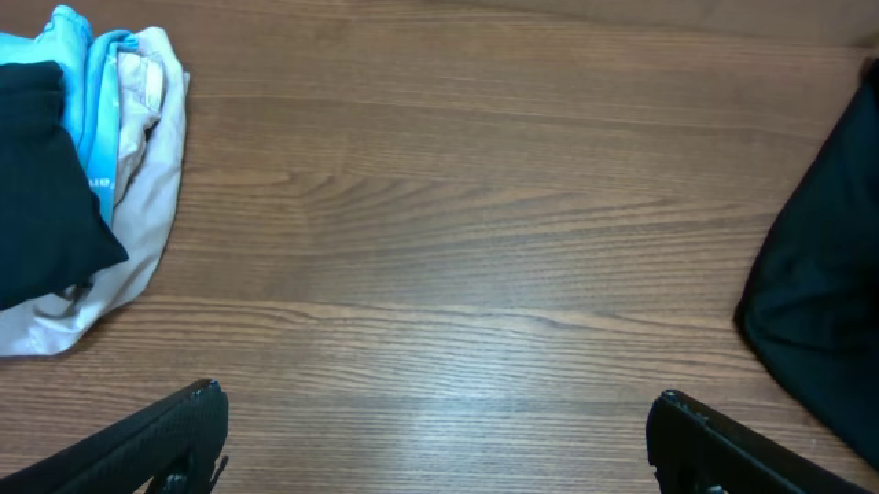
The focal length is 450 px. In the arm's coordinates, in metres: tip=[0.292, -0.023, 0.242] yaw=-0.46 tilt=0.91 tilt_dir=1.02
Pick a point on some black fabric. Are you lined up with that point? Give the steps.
Black fabric: pixel (59, 244)
Where the gripper would land, going straight down: (396, 445)
Gap right in the picture ≈ -0.200 m
Gap up in the picture ≈ 0.100 m
Picture right, in the arm's axes = (cos(yaw), sin(yaw)) = (cos(-0.46), sin(-0.46)) = (0.896, -0.444)
Picture up, in the arm's axes = (-sin(yaw), cos(yaw)) = (0.444, 0.896)
Move = gap right × picture right + gap up × picture up = -0.200 × (0.896, -0.444) + 0.100 × (0.444, 0.896) = (-0.135, 0.178) m
New position = tip + move = (0.292, -0.023) + (-0.135, 0.178) = (0.157, 0.155) m
Distance to move = √((-0.135)² + 0.178²) = 0.223 m
Lined up (within 0.02 m)? 0.223 ≥ 0.02, so no
